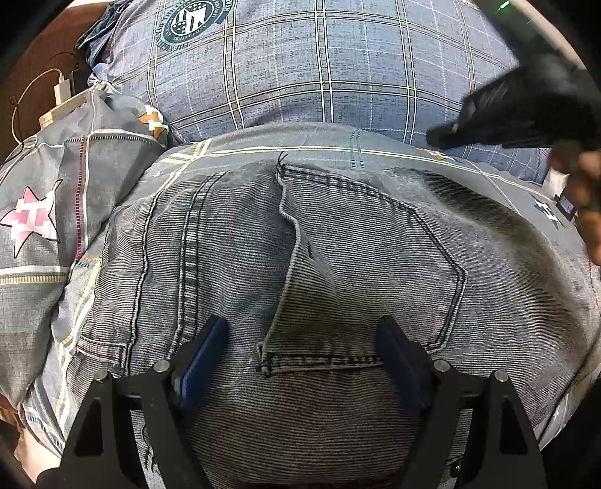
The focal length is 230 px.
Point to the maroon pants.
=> I don't see the maroon pants anywhere in the frame.
Point to the pants, then give the depth in centimetres.
=> (301, 263), 9.9 cm
camera to pixel (246, 228) distance pls
(in centimetres)
=> Estimated at 10.8 cm.
depth from camera for pixel (272, 236)
(in centimetres)
=> It's 10.7 cm away.
